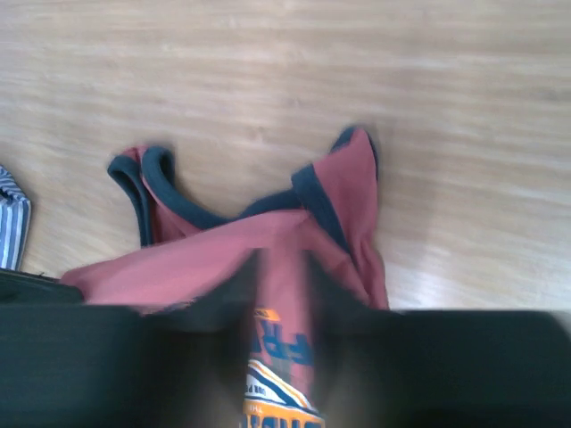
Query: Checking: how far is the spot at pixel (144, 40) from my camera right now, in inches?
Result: About 11.6 inches.
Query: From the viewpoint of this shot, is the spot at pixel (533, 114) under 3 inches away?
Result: No.
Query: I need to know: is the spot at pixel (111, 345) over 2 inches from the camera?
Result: No.
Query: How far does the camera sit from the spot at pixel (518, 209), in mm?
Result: About 187 millimeters.
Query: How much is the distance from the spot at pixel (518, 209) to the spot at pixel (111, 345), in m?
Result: About 0.211 meters.
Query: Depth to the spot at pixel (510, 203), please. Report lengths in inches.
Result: About 7.4 inches.
